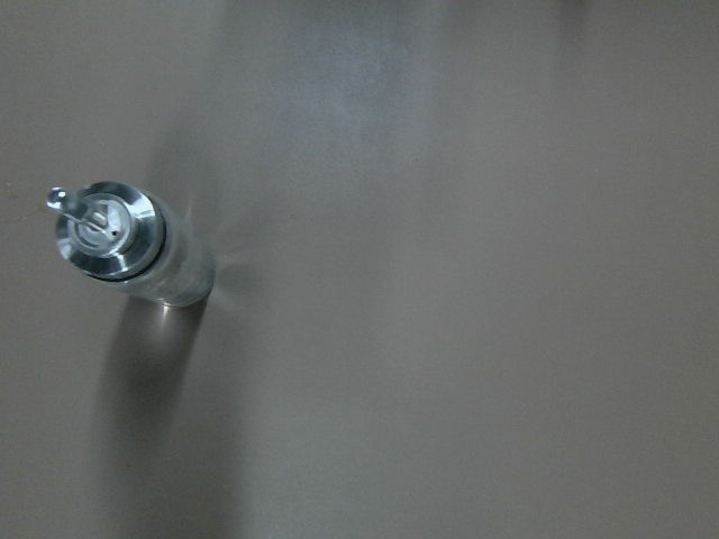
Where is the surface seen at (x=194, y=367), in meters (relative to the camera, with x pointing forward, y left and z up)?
(0.421, 0.135, -0.081)

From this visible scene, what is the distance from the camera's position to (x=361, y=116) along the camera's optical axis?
462 millimetres

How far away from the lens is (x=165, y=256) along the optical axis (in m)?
0.29

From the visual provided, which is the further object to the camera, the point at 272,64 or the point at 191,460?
the point at 272,64

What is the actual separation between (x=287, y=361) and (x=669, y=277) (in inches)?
13.98

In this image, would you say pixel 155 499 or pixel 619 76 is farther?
pixel 619 76

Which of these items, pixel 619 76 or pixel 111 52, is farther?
pixel 619 76

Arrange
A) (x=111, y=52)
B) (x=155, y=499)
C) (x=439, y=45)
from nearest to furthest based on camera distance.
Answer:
(x=155, y=499)
(x=111, y=52)
(x=439, y=45)

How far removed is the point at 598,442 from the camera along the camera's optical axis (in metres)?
0.45

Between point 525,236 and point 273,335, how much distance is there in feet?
0.78

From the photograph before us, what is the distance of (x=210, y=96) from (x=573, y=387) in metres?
0.41

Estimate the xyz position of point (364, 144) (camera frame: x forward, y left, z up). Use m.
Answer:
(0.460, -0.003, 0.109)

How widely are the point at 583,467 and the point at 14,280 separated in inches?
19.60

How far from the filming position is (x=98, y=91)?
17.25 inches

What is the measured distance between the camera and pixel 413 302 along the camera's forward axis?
0.45 metres

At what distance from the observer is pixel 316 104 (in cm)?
45.9

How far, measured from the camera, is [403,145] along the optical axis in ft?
1.52

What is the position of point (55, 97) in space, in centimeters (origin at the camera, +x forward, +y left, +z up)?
(43.3, 25.5, 14.3)

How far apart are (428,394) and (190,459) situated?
200 mm

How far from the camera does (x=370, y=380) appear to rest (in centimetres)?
43.6

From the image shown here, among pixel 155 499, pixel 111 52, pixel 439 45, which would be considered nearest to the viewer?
pixel 155 499

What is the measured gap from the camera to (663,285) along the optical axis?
47.7 cm

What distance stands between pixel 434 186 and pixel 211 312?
8.67 inches
